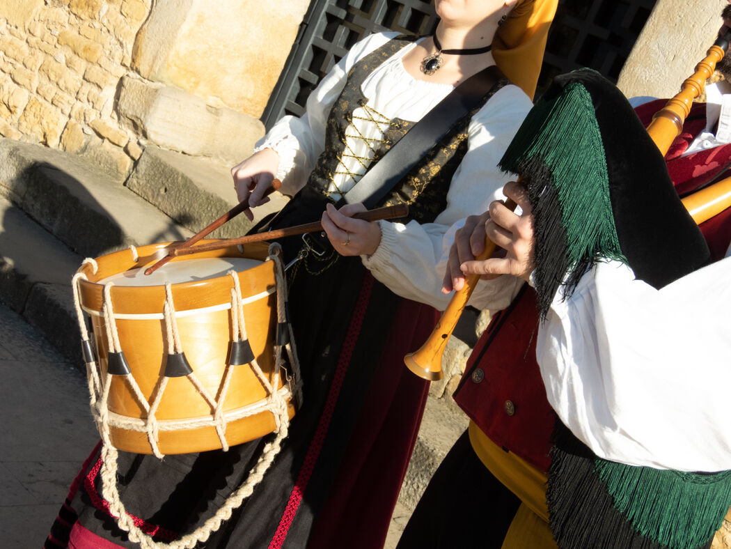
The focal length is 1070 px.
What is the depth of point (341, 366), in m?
1.57
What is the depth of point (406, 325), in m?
1.61
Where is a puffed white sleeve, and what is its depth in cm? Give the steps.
Location: (463, 200)
Endpoints: (399, 294), (522, 92)
Size in pixels = sqrt((522 - 399)^2 + (294 - 92)^2) = 237 px
True size ≈ 33.4 cm
Distance from the camera = focal length * true size / size in pixels = 1070 * 33.4 / 237 = 150.8 cm
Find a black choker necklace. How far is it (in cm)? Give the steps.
Location: (438, 61)
Endpoints: (421, 63), (491, 44)
Size in pixels = sqrt((491 - 421)^2 + (63 - 44)^2) = 73 px
True size ≈ 11.4 cm
Distance from the camera = focal length * true size / size in pixels = 1070 * 11.4 / 73 = 167.1 cm
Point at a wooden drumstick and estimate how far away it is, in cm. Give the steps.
Location: (293, 230)
Endpoints: (170, 253), (407, 208)
Size in pixels = sqrt((407 - 170)^2 + (253 - 208)^2) = 241 px
True size ≈ 33.5 cm
Distance from the camera = focal length * true size / size in pixels = 1070 * 33.5 / 241 = 148.7 cm
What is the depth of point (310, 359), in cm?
159.7
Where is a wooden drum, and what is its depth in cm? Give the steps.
Location: (186, 348)
Endpoints: (76, 300), (292, 394)
Size in pixels = sqrt((292 - 76)^2 + (394 - 300)^2) = 236 px
True size ≈ 32.0 cm
Distance from the camera = focal length * true size / size in pixels = 1070 * 32.0 / 236 = 145.1 cm
